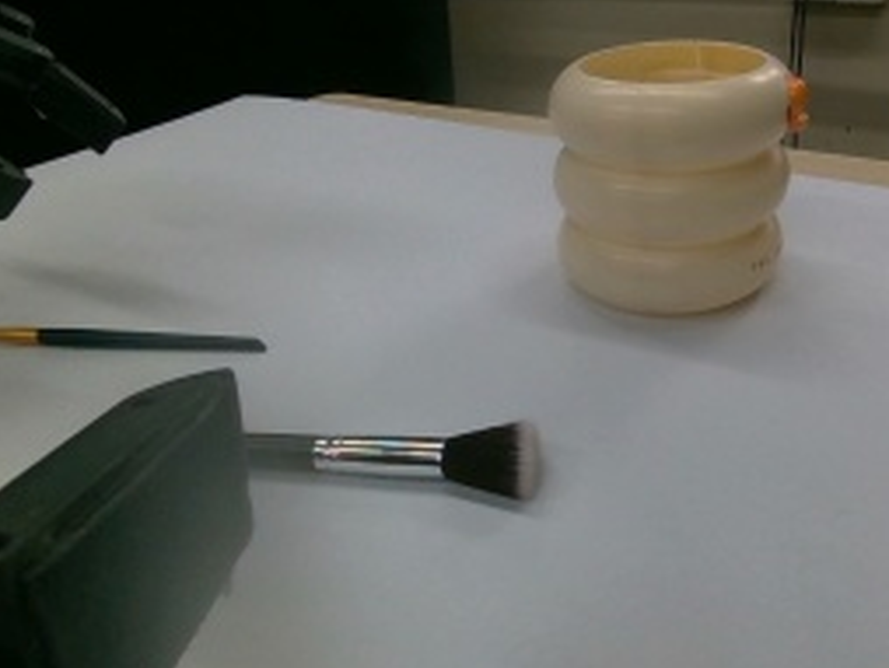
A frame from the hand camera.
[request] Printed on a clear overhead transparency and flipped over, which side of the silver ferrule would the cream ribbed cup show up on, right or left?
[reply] left
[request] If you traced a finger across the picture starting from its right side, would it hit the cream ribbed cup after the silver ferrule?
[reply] no
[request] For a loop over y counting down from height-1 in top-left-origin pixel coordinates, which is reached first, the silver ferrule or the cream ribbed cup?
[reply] the silver ferrule
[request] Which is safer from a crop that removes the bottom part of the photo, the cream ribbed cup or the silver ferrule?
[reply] the cream ribbed cup
